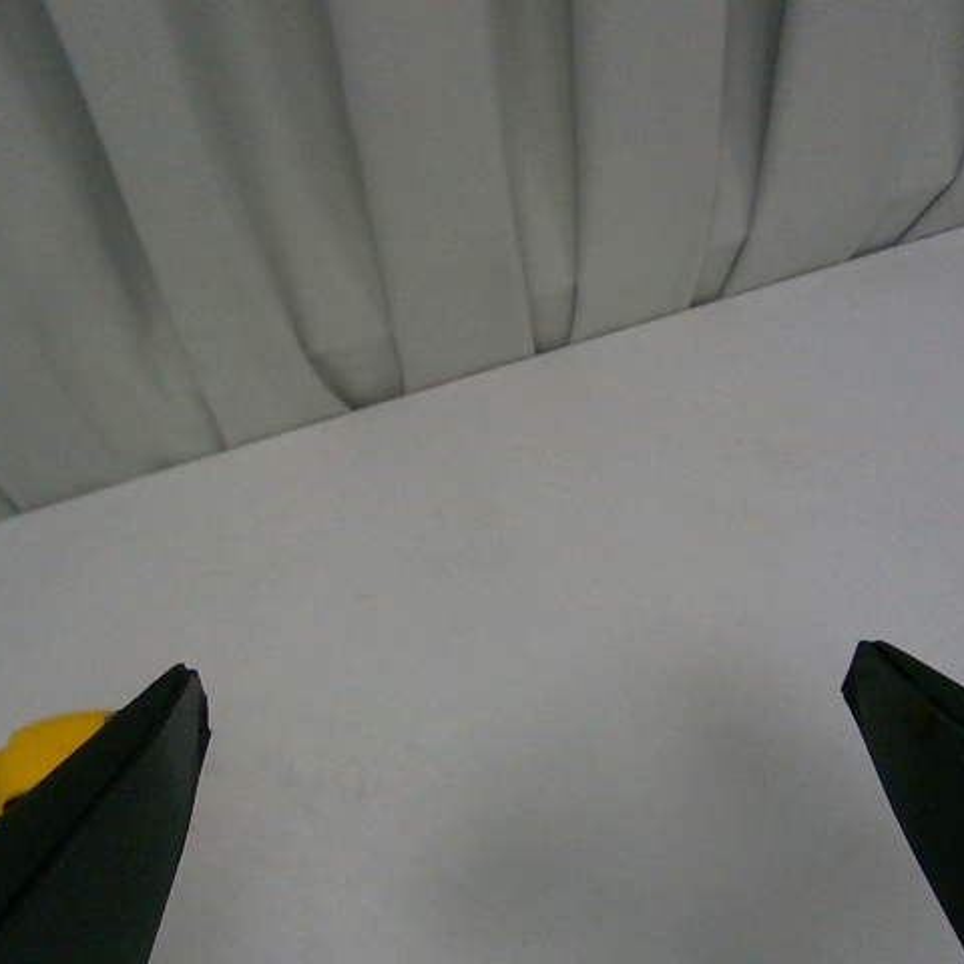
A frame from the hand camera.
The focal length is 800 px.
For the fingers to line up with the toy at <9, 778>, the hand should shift seven inches left.
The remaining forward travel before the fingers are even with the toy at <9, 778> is six inches.
